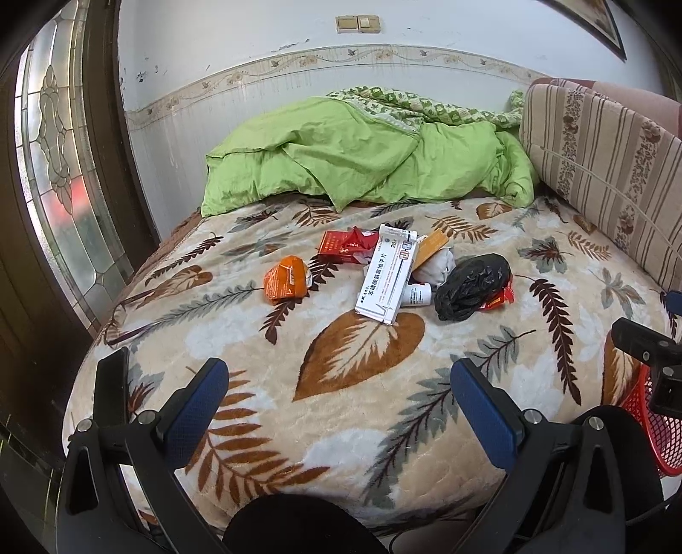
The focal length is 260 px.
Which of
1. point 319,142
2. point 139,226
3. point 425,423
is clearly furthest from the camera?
point 139,226

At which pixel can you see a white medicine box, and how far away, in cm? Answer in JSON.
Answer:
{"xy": [386, 275], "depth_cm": 33.3}

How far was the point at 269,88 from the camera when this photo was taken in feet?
2.594

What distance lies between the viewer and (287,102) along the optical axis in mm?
834

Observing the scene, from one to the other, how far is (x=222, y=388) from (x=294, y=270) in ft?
0.870

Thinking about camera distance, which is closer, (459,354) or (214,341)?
(459,354)

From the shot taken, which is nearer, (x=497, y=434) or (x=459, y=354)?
(x=497, y=434)

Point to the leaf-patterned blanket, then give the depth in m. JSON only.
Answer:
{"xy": [367, 384], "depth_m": 0.250}

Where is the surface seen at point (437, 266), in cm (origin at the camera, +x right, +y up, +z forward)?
(14.0, 2.6, 36.1)

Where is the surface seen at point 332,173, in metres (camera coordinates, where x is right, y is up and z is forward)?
(-0.020, 0.288, 0.643)

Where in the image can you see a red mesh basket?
(657, 431)

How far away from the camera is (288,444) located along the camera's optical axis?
0.205 metres

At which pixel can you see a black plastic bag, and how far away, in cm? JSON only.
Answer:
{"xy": [473, 290], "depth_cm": 28.5}

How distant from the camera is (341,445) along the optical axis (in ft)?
0.667

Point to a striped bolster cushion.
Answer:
(605, 171)

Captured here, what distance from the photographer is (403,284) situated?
32.3 centimetres

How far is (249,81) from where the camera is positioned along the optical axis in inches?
30.03

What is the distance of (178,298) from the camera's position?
1.356ft

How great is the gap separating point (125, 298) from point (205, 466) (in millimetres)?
441

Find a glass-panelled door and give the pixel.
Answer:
[56,171]

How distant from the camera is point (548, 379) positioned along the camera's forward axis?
0.692 feet

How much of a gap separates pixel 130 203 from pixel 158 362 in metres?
0.936

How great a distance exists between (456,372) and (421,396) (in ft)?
0.485
